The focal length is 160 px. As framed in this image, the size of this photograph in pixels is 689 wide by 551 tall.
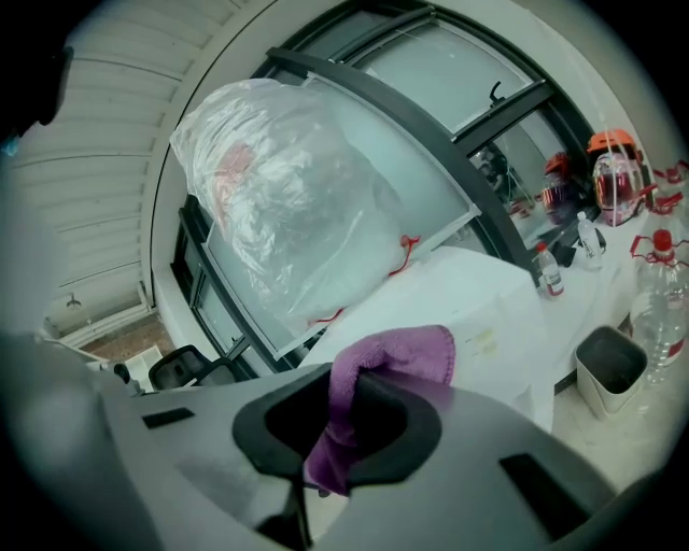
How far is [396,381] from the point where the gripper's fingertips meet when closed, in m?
0.05

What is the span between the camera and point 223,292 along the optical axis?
3.844ft

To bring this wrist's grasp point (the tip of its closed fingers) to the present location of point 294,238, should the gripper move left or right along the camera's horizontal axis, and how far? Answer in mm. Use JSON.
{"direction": "left", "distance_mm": 41}

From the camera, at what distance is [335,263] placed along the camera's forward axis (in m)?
0.16

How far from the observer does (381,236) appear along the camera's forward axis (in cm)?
16.6

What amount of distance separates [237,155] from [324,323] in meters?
0.25

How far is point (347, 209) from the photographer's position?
0.15m

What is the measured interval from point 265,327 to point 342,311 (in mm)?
1196

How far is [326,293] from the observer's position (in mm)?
175

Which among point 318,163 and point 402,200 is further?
point 402,200

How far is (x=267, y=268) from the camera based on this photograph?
16.9cm

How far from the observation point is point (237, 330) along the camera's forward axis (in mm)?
1323

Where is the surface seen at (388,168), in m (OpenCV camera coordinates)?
(0.199, -0.508, 0.636)

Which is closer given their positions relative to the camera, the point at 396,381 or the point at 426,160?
the point at 396,381

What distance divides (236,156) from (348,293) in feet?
0.69

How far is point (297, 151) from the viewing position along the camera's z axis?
0.460 feet

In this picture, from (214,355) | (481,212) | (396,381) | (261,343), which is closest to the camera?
(396,381)

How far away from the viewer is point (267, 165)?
0.14 m

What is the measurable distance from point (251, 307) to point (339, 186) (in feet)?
4.30

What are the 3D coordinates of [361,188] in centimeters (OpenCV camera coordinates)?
(1.7, -9.2, 14.9)

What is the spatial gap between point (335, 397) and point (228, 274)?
1465 millimetres

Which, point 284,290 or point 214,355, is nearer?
point 284,290

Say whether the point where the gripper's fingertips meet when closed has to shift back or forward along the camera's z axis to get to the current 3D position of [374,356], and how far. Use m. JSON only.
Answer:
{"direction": "back", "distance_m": 0.023}

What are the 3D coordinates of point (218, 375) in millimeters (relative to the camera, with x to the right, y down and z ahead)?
(-637, 478, 630)

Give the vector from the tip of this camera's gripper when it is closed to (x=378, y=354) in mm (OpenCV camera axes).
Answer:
(26, -13, -23)

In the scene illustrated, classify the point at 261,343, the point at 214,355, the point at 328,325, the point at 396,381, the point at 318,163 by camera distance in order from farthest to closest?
the point at 214,355 > the point at 261,343 > the point at 328,325 > the point at 318,163 > the point at 396,381

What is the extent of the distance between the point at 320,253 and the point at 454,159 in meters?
0.70
